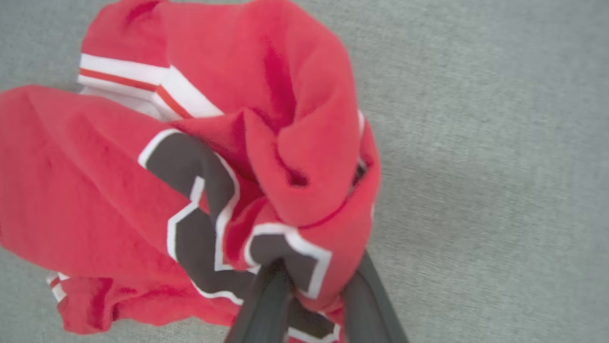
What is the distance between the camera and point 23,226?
roughly 13.8cm
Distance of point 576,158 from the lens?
roughly 15.4cm
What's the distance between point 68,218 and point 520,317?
roughly 25.1cm
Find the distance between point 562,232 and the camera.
roughly 15.2cm
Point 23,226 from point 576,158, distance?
roughly 31.0cm
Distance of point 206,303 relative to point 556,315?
roughly 19.9cm
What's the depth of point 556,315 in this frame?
roughly 15.1cm
